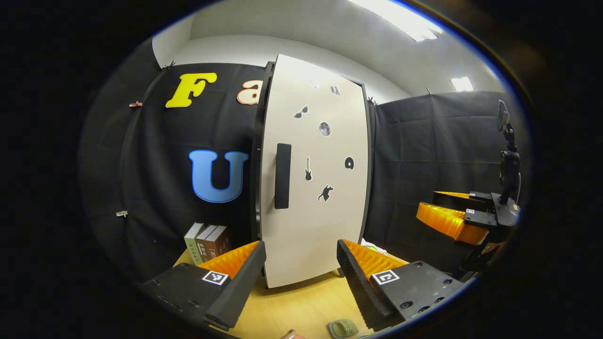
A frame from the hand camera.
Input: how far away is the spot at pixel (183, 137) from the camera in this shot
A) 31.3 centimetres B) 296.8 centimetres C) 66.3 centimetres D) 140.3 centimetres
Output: C)
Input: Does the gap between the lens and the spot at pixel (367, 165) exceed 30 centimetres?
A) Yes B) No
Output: A)
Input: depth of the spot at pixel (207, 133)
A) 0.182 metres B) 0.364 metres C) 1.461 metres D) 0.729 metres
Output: D)
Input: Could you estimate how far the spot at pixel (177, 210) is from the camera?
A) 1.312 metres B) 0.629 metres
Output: B)
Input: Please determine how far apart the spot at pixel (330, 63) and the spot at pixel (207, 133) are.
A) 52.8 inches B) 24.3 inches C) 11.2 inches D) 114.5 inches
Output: A)
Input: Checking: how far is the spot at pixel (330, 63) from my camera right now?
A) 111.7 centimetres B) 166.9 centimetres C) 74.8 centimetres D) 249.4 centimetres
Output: A)
